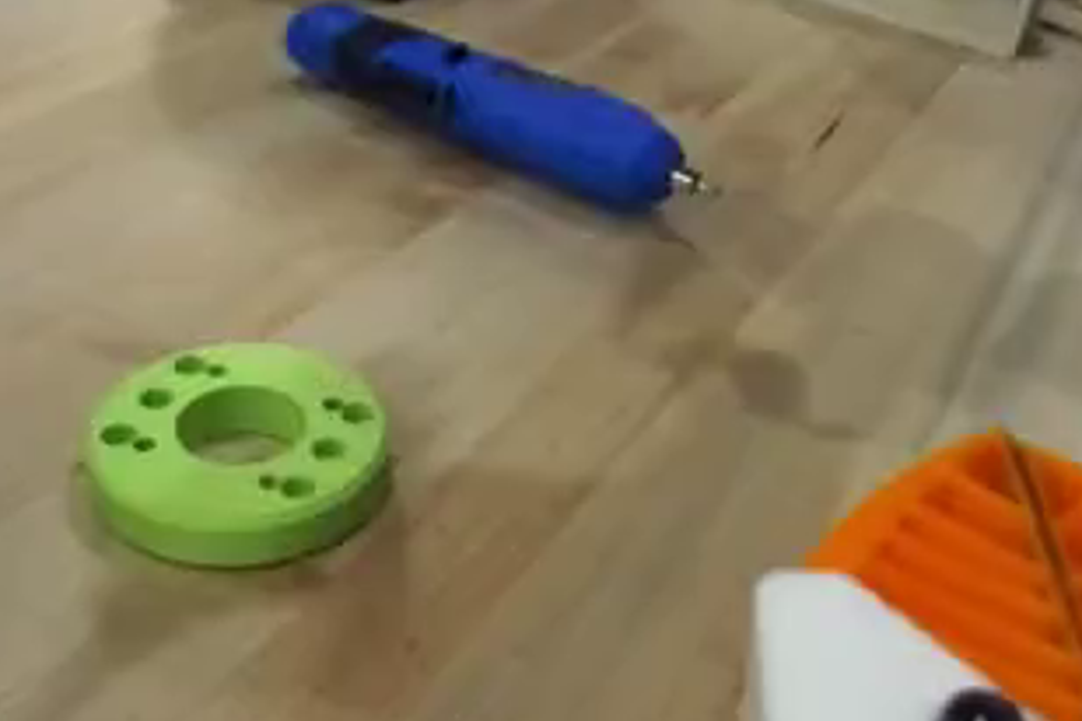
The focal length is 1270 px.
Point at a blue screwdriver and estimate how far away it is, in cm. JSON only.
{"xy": [533, 120], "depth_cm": 55.9}
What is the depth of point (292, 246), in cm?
51.2
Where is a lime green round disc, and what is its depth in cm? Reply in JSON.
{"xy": [236, 442], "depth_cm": 41.0}
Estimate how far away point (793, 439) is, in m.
0.47
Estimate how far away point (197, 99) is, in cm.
59.6
